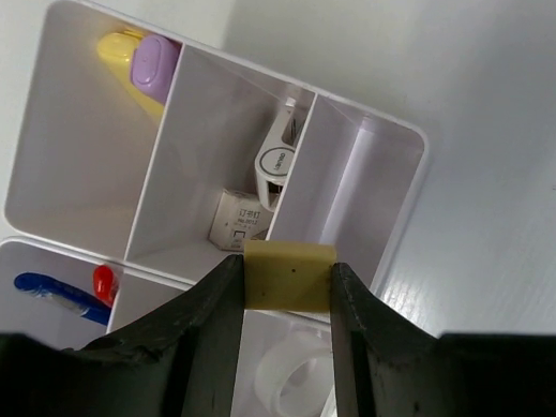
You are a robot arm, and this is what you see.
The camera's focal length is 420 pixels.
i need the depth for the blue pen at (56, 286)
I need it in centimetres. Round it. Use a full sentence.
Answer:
The camera is separated from the blue pen at (56, 286) by 18 centimetres.
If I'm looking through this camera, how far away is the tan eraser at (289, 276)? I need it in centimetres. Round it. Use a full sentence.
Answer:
Relative to the camera, the tan eraser at (289, 276) sits at a depth of 14 centimetres.
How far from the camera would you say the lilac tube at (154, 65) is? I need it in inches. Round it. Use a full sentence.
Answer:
From the lens, the lilac tube at (154, 65) is about 7 inches away.
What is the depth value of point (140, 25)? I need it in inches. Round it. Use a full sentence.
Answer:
Point (140, 25) has a depth from the camera of 6 inches.
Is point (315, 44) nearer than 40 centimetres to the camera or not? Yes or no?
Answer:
yes
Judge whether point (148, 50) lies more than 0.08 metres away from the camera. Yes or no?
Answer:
yes
